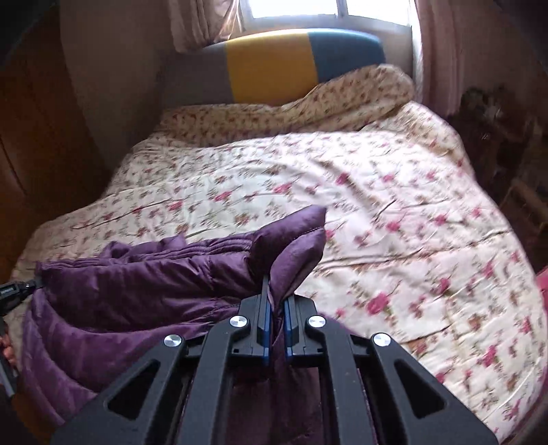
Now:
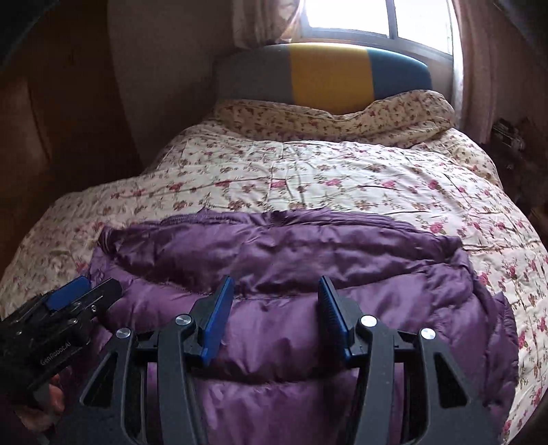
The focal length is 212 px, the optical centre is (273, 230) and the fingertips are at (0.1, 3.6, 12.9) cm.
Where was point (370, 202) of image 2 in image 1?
[252, 214]
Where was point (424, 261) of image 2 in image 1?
[221, 299]
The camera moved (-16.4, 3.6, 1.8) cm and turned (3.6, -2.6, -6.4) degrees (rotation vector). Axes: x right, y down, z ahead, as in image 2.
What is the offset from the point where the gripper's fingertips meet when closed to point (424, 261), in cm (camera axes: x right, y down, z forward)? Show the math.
In image 1: (221, 299)
Lens distortion: too large to triangulate
Estimated depth ≈ 14.4 cm
Right of the camera ≈ 12.8 cm
Down from the camera ≈ 2.6 cm
From the fingertips = (right, down, depth) - fingertips = (12.8, 2.6, 14.4) - (0.1, 3.6, 12.9) = (12.7, -1.0, 1.5) cm
Between the fingers? no
